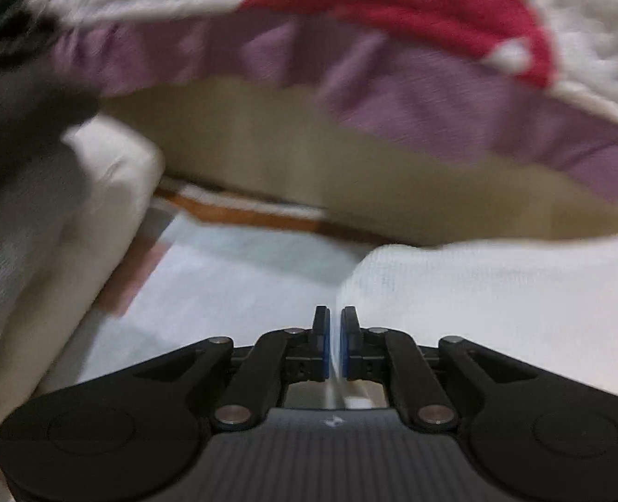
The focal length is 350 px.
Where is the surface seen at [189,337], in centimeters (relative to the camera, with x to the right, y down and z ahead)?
(-6.8, 4.9, 18.4)

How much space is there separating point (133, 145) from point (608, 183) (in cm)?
29.8

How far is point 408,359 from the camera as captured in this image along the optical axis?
0.084 metres

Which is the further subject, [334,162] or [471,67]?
[334,162]

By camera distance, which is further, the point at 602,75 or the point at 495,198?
the point at 495,198

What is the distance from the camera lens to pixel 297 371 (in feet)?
0.327

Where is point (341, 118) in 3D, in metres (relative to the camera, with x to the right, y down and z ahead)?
(0.016, -0.068, 0.169)

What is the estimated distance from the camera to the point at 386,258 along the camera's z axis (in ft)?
0.600

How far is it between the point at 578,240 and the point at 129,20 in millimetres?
334

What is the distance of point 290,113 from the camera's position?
8.24 inches

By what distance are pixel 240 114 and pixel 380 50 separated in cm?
11.6

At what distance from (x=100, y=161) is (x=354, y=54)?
145mm

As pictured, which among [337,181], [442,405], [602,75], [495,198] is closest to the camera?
[442,405]

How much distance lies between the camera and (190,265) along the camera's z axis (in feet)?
0.720

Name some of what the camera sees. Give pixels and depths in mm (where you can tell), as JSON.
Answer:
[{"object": "pale blue patterned sheet", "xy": [236, 272], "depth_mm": 219}, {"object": "white garment", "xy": [514, 309]}]

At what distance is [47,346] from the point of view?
0.142m

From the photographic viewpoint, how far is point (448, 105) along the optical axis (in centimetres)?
13.6

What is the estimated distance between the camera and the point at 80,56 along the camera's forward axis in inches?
6.75
